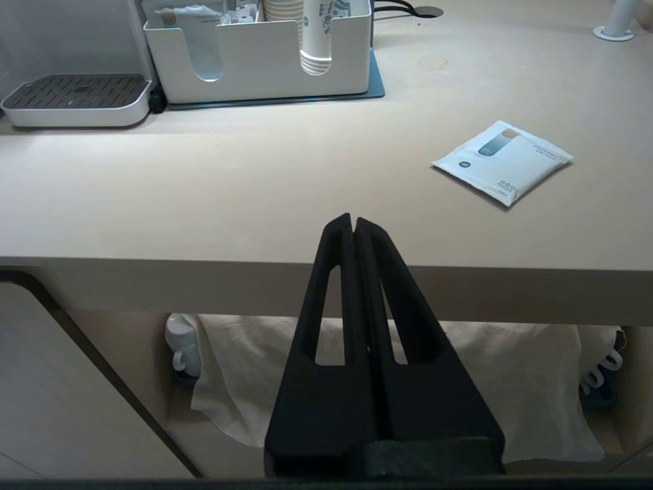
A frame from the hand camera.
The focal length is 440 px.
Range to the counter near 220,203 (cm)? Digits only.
47.1
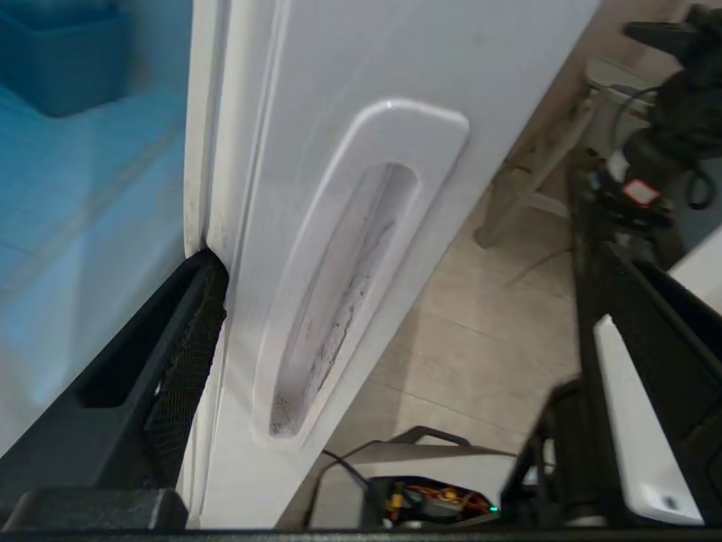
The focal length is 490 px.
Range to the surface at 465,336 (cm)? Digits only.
172.1
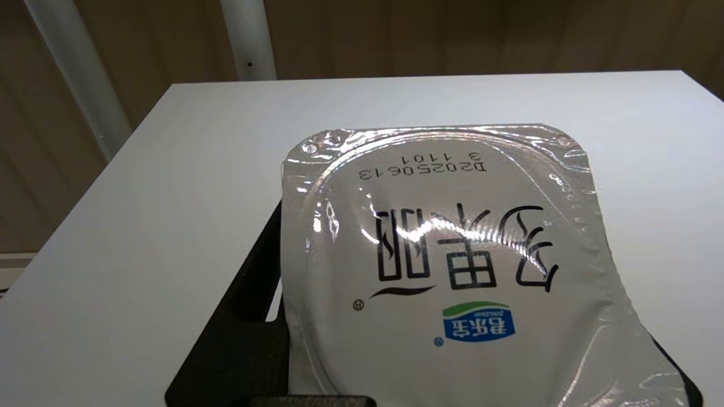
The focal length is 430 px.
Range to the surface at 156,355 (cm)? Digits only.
14.3
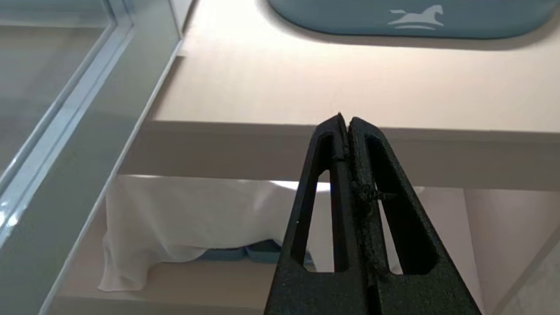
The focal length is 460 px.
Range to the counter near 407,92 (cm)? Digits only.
43.6
